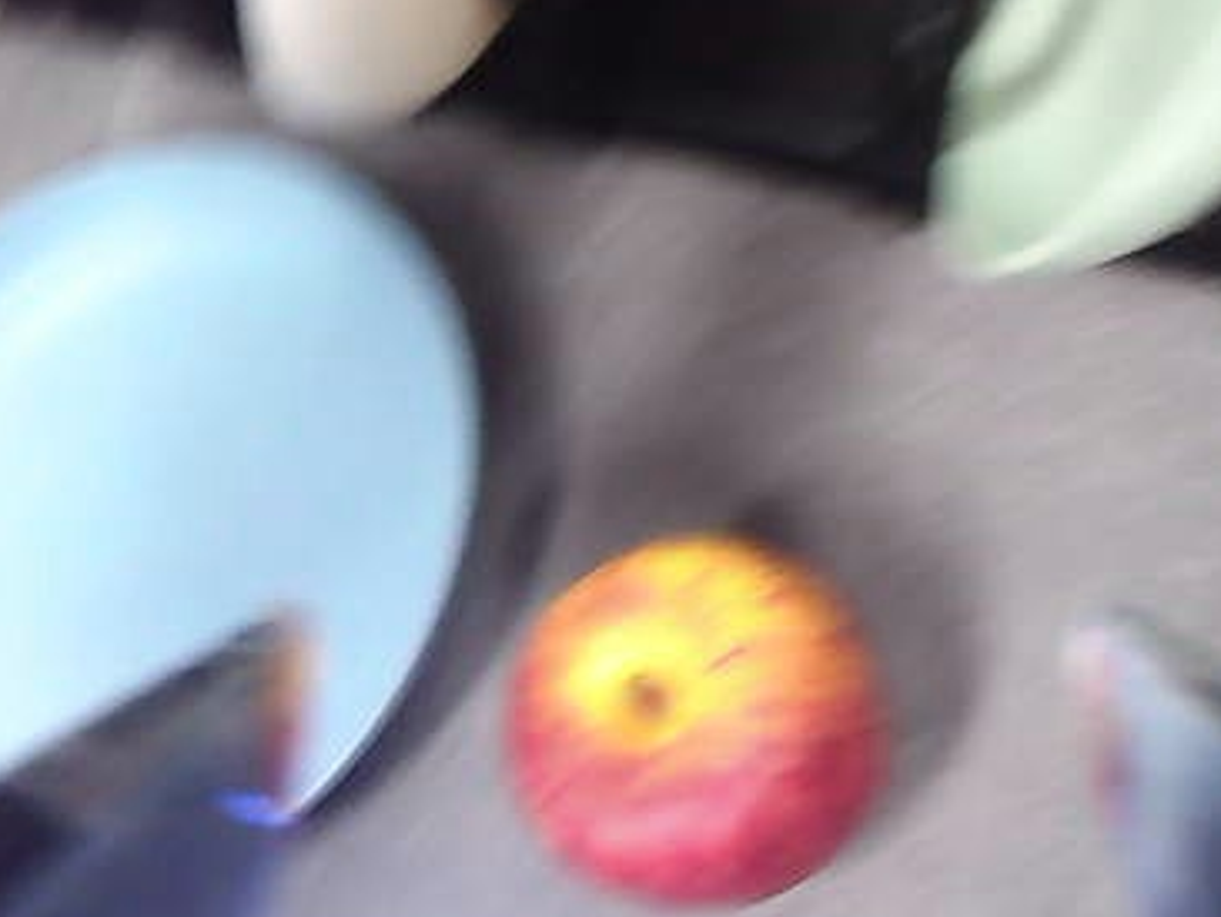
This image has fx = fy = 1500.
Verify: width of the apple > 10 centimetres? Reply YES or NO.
NO
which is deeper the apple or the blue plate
the blue plate
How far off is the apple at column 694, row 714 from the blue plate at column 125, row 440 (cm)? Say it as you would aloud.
twenty-one centimetres
